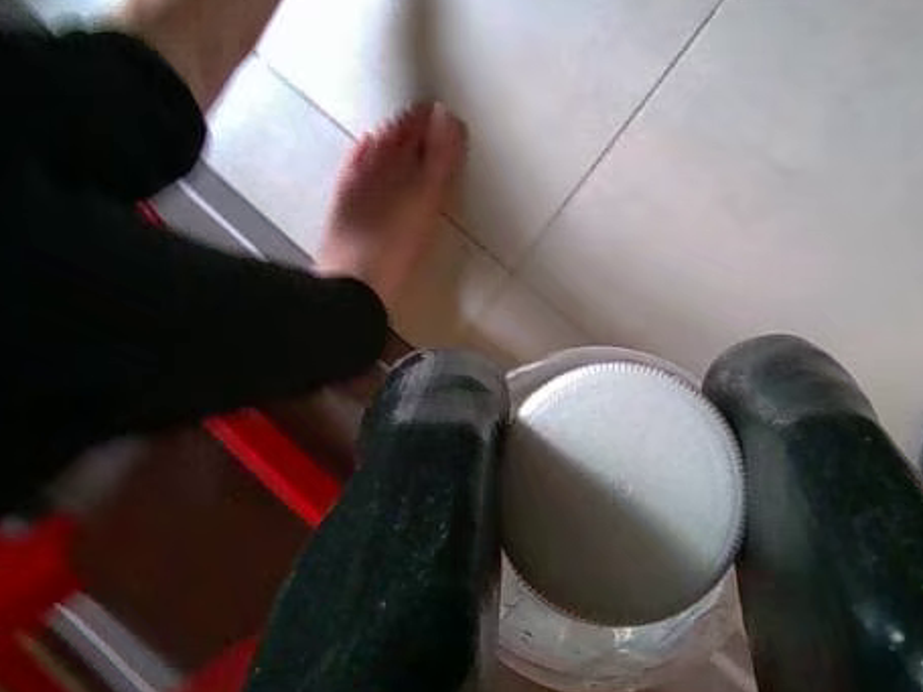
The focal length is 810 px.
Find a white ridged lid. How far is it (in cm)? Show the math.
Pixel: (621, 463)
Endpoints: (623, 362), (623, 624)
Size in the image = 624 − 362 = 262 px
Actual size ≈ 2.7 cm
Depth = focal length × actual size ÷ size in the image = 810 × 2.7 ÷ 262 = 8.3 cm
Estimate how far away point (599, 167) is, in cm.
63.6
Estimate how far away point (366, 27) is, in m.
0.67
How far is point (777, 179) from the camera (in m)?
0.60
